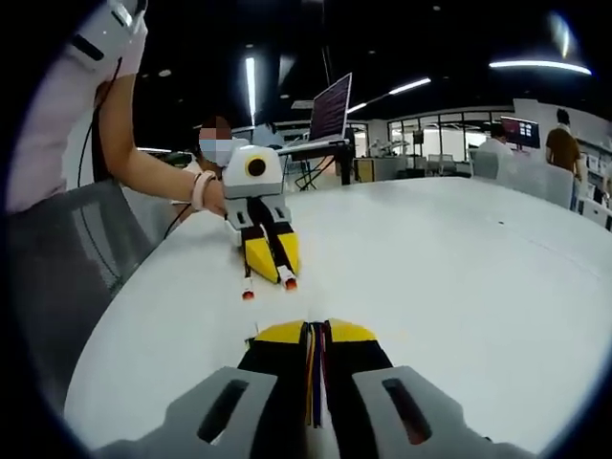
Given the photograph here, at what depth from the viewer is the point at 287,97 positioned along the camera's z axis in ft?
13.56

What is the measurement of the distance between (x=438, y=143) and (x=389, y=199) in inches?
230.67

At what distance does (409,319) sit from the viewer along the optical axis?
122 mm

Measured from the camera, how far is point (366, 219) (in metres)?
0.33

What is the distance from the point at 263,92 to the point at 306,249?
4788mm

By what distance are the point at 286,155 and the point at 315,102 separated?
1.480ft

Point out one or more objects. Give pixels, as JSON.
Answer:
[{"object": "multicoloured cable", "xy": [316, 382]}]

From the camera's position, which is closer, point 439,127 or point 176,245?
point 176,245

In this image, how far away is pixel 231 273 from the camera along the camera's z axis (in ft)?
0.67

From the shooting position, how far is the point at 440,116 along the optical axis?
439.3 centimetres

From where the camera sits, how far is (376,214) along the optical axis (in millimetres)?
350

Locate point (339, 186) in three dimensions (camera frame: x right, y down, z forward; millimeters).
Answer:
(95, -163, 687)

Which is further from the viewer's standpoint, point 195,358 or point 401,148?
point 401,148

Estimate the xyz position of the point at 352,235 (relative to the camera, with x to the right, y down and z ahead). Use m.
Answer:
(0.054, 0.003, 0.273)

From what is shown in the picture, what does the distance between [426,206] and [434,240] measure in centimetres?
18.5

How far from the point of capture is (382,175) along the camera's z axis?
15.587 feet

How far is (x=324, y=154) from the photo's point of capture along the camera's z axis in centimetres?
62.3

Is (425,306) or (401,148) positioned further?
(401,148)
